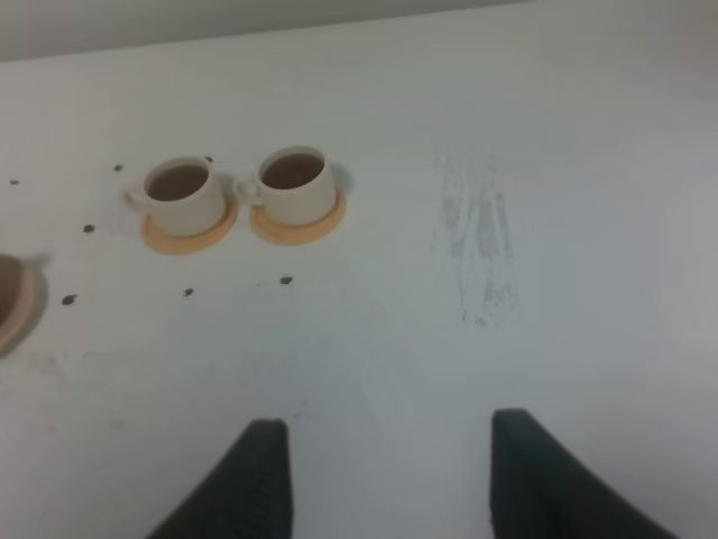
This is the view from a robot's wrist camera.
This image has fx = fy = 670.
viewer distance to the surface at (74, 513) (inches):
15
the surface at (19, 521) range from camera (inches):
15
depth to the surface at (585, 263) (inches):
18
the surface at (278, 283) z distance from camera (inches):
19
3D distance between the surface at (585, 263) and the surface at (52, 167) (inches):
18
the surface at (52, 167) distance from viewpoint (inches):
24
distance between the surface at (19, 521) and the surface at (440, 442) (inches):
10
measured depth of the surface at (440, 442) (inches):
15
